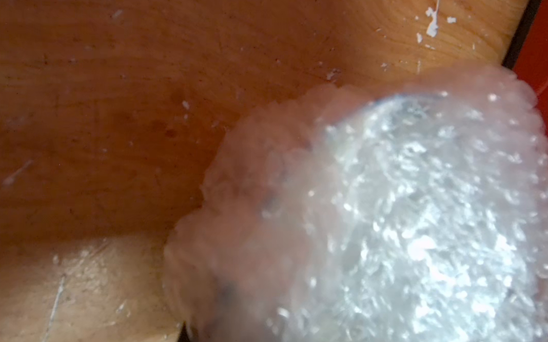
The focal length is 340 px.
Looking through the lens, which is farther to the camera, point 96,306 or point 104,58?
point 96,306

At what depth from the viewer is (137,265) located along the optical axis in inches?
4.64

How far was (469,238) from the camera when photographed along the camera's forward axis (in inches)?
4.43

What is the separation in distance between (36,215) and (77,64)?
42 mm

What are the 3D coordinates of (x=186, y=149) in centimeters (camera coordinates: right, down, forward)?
(-3.1, -0.7, 11.7)

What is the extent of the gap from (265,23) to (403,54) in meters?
0.096

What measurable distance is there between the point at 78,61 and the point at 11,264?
5.6 centimetres

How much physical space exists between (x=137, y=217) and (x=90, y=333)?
0.126 feet

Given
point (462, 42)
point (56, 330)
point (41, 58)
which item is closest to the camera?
point (41, 58)

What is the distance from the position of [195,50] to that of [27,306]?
0.089 m

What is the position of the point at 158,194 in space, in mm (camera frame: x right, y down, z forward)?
(-40, 7, 115)

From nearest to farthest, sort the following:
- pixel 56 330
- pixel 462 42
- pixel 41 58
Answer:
pixel 41 58 → pixel 56 330 → pixel 462 42

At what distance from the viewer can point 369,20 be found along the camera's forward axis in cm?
16.3

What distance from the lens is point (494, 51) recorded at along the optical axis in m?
0.261

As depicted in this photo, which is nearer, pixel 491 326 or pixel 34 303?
pixel 34 303

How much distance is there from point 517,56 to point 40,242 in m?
0.320

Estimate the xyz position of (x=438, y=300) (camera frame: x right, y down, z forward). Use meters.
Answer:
(0.046, 0.034, 0.113)

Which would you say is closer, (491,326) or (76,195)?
(76,195)

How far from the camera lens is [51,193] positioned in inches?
3.64

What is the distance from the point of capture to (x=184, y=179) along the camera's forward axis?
4.73 inches

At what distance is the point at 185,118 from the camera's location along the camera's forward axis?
0.114m

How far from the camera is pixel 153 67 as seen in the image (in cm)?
10.2

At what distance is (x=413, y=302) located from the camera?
110 mm
